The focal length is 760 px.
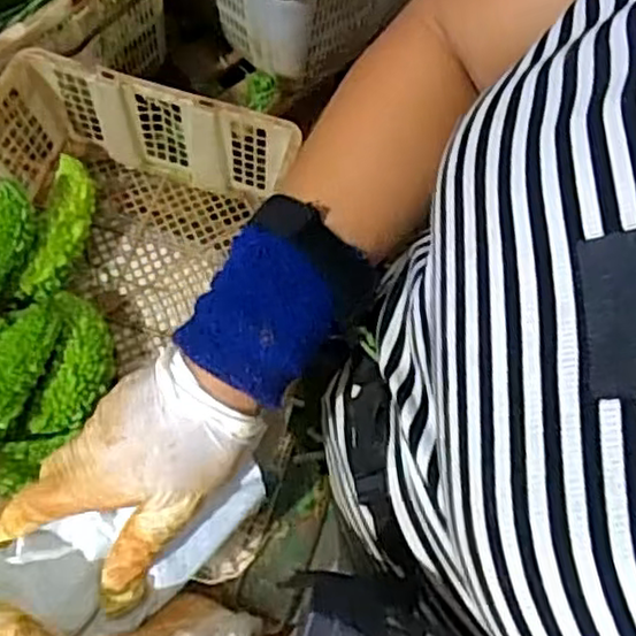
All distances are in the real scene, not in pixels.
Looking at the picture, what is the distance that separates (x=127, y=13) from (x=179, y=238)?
0.447 metres

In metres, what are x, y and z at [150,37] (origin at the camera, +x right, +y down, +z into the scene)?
(-0.295, -0.490, 1.255)

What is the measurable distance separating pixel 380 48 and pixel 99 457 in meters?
0.250

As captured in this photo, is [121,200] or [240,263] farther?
[121,200]

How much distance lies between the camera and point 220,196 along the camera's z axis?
3.159ft

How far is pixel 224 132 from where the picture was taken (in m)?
0.856

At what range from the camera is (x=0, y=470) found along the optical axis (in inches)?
30.58

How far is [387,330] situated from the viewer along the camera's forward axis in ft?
1.372

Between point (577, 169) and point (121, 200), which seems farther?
point (121, 200)

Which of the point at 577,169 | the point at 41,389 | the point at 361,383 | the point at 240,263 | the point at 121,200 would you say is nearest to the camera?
the point at 577,169

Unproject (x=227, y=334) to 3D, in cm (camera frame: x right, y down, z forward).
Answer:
(-4.3, 0.5, 36.4)

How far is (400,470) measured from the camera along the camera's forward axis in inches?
15.53

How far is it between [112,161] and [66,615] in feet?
2.275

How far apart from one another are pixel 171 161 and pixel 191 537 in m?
0.627

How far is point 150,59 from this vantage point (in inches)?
51.65

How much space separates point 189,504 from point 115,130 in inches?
25.35

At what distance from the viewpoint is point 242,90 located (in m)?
1.369

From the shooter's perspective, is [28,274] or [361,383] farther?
[28,274]

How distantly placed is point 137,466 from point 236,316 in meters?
0.084

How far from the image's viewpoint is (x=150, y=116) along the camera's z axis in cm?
87.1

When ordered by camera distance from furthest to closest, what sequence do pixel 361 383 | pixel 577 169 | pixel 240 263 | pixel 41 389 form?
1. pixel 41 389
2. pixel 361 383
3. pixel 240 263
4. pixel 577 169

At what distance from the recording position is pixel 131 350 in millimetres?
903

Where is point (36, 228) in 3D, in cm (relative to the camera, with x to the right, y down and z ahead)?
(-32.0, -10.4, 84.9)
